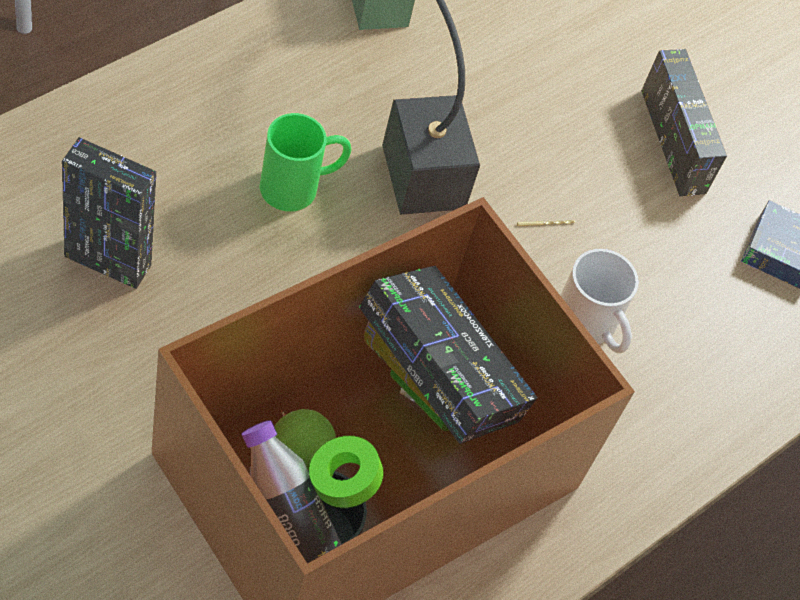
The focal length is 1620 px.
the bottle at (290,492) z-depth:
5.0 feet
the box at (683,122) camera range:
6.4 feet
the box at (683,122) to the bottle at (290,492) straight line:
2.4 feet
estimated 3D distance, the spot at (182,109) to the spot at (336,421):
1.5 feet
